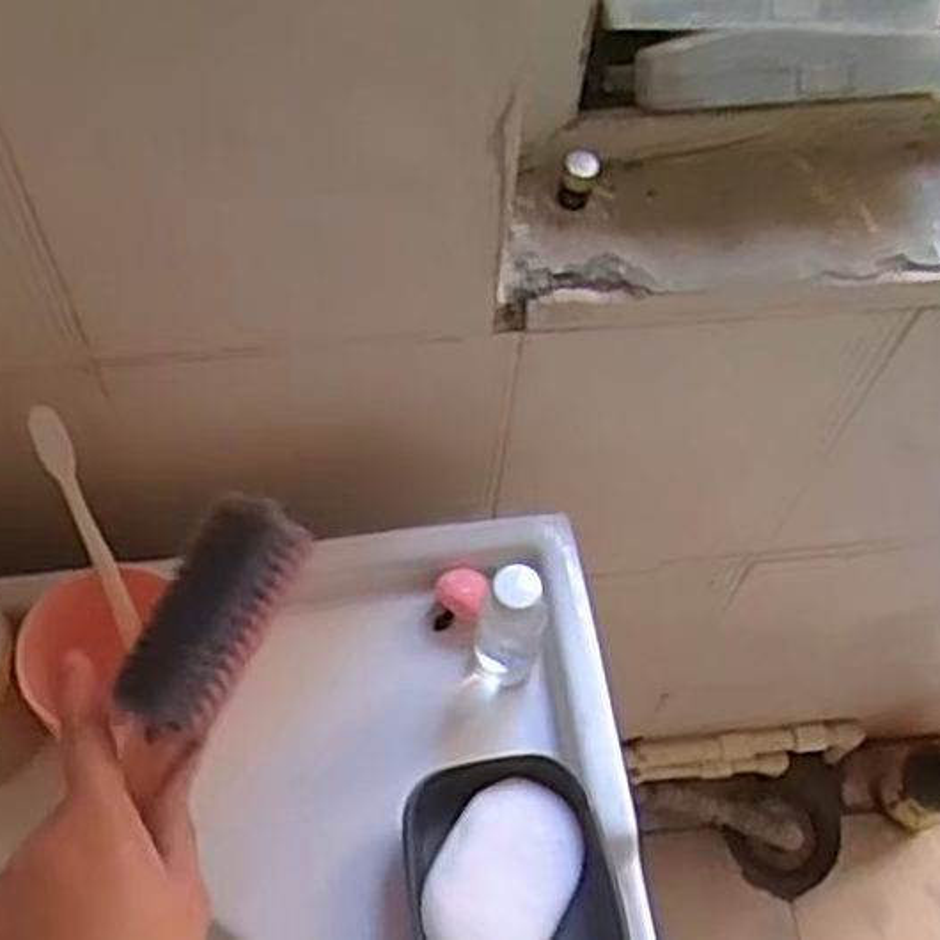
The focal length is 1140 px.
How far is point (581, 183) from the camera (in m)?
0.528
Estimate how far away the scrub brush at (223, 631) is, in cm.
43.4
